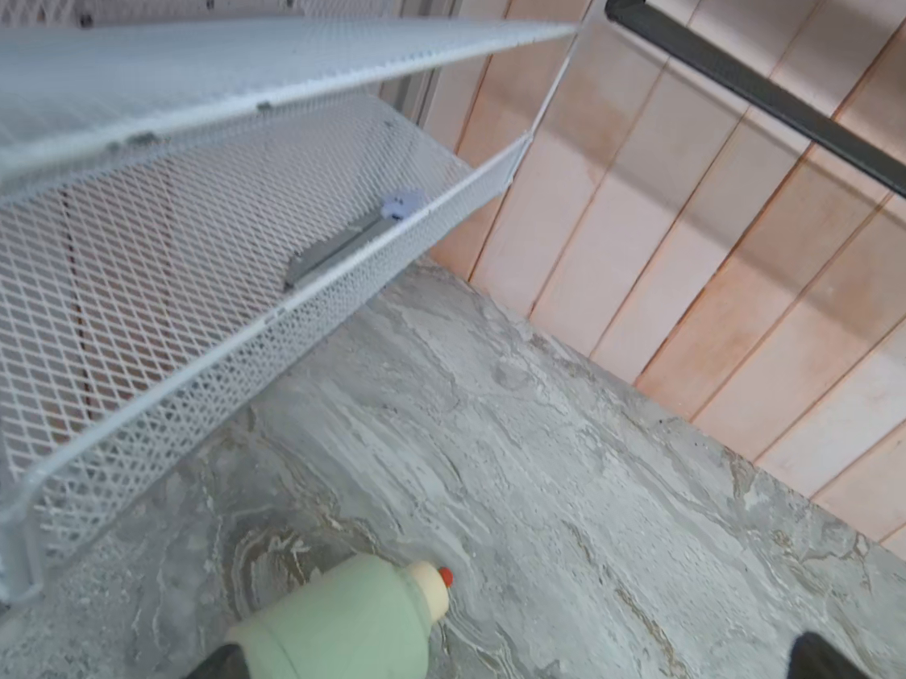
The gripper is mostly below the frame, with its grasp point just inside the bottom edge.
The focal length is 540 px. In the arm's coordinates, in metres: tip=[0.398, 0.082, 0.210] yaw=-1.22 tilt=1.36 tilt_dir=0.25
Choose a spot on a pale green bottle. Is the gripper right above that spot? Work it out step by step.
Pale green bottle: pixel (347, 664)
Spot straight below the gripper: below the image
Gap right in the image ≈ -0.014 m
Gap up in the image ≈ 0.041 m
Image right, in the arm's axes = (cos(yaw), sin(yaw)) = (cos(-1.22), sin(-1.22)) = (0.344, -0.939)
Image up, in the arm's axes = (-sin(yaw), cos(yaw)) = (0.939, 0.344)
Move = gap right · image right + gap up · image up = -0.014 · (0.344, -0.939) + 0.041 · (0.939, 0.344) = (0.034, 0.027) m
New position = tip + move = (0.398, 0.082) + (0.034, 0.027) = (0.432, 0.109) m
Length of the move = √(0.034² + 0.027²) = 0.043 m
Lined up (within 0.02 m)? 0.043 ≥ 0.02, so no
